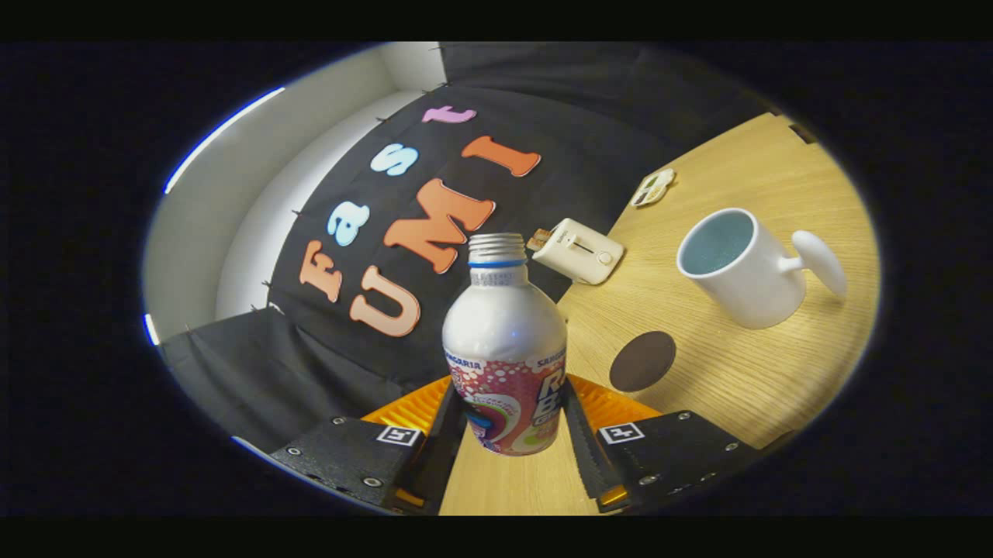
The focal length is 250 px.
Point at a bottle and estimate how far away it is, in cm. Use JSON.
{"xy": [505, 324], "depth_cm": 10.1}
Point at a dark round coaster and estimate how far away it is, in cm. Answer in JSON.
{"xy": [646, 351], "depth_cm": 24.1}
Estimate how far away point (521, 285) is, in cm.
11.2
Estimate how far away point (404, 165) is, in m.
0.706
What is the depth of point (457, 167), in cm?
69.6
